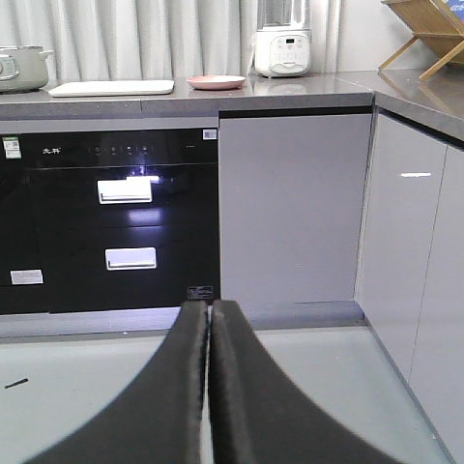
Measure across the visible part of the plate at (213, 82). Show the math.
True span ≈ 17.8 cm
Edge pixels: (188, 82), (243, 82)
Span in pixels = 243 - 188 = 55 px
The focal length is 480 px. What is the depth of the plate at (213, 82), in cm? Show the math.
Distance = focal length × true span / span in pixels = 480 × 17.8 / 55 = 155.3 cm
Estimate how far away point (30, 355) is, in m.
1.612
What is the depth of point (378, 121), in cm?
140.2
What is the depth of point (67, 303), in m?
1.643
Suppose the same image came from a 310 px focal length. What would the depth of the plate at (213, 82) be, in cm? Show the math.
Distance = focal length × true span / span in pixels = 310 × 17.8 / 55 = 100.3 cm
